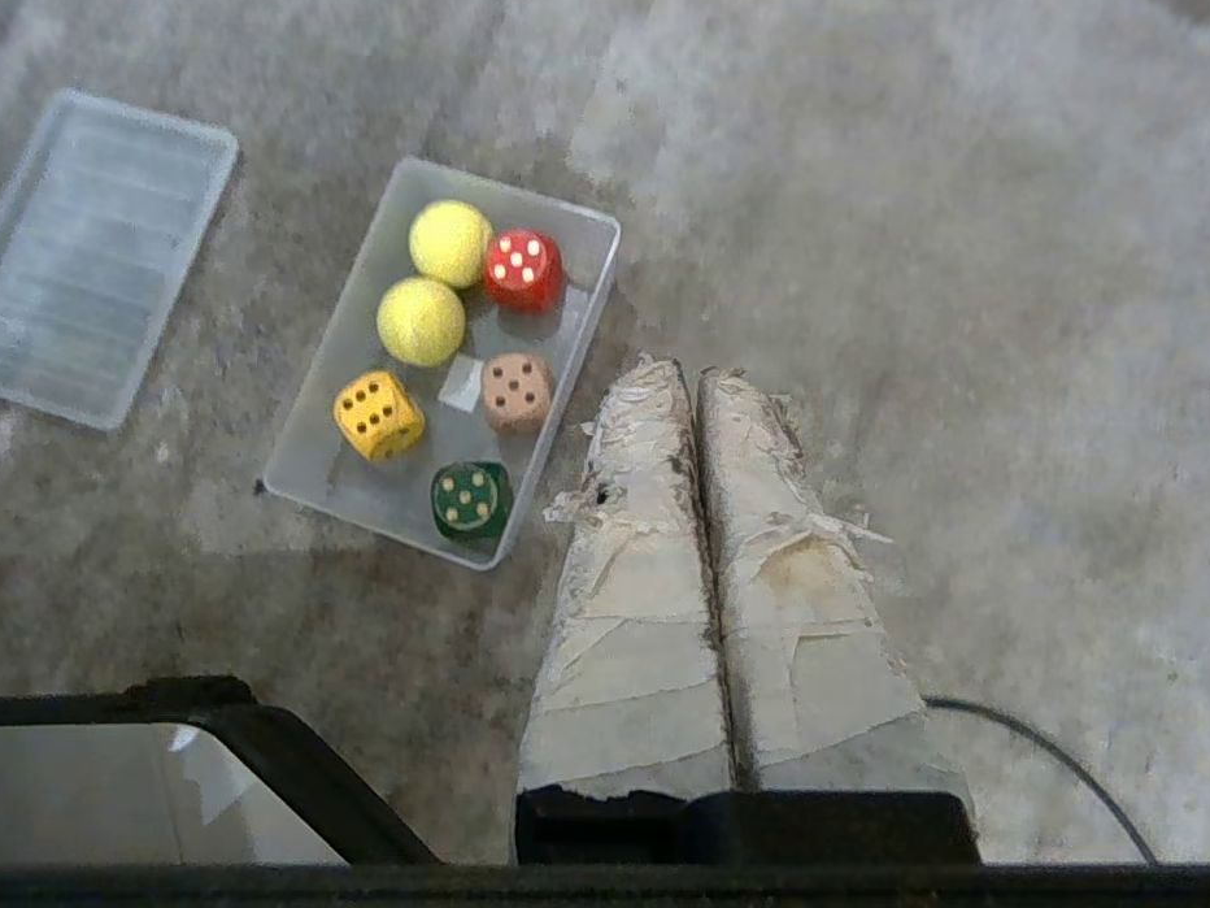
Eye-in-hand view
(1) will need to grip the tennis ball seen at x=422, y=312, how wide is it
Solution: 6.6 centimetres.
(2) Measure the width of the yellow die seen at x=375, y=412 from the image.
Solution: 5.4 centimetres.
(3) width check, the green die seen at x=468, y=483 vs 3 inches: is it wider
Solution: No.
